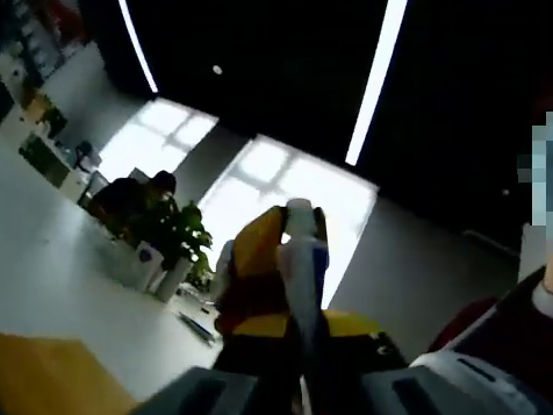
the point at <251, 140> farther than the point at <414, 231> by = 2.4 feet.
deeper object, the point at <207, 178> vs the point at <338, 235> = The point at <207, 178>.
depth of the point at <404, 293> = 7.3 feet.
